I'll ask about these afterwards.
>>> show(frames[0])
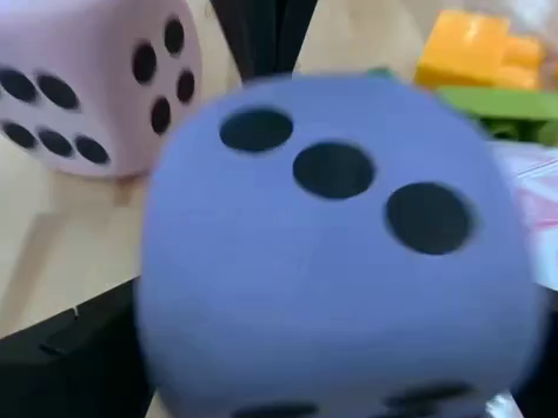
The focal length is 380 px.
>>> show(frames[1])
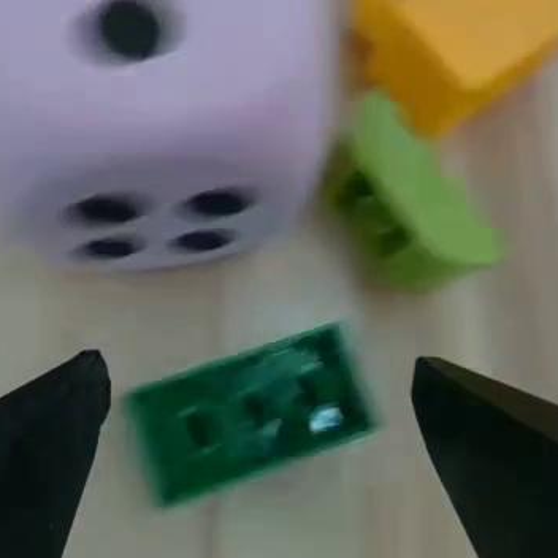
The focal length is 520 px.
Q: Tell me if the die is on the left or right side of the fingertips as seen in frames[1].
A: left
